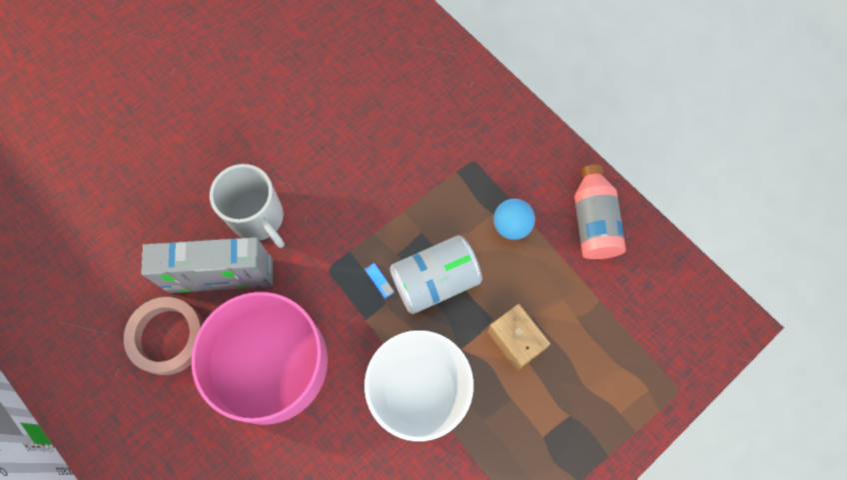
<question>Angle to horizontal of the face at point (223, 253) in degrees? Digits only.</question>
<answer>0</answer>
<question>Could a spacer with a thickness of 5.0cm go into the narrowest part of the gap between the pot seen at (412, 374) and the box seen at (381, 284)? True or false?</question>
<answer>True</answer>
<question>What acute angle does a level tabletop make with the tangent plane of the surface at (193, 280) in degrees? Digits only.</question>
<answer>90</answer>
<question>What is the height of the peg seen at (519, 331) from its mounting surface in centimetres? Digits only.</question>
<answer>3.7</answer>
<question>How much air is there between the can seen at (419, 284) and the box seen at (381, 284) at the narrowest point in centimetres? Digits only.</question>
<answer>0.6</answer>
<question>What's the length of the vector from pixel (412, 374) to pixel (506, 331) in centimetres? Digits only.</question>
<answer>14.5</answer>
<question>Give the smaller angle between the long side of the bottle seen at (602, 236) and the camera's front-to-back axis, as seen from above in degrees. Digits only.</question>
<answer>2</answer>
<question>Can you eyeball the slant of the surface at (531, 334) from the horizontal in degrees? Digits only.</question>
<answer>0</answer>
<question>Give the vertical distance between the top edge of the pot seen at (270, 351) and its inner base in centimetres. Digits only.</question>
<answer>6.6</answer>
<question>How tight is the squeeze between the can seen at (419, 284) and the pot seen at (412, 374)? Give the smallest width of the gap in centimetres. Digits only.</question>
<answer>3.3</answer>
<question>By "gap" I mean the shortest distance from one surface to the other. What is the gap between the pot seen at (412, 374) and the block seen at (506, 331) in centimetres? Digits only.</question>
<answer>5.6</answer>
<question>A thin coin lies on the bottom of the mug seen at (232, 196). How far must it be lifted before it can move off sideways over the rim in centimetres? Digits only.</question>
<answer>8.3</answer>
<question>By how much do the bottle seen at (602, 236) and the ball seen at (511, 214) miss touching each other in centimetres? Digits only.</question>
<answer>6.2</answer>
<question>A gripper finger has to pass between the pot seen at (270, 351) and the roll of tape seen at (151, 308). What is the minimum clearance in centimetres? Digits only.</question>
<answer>1.1</answer>
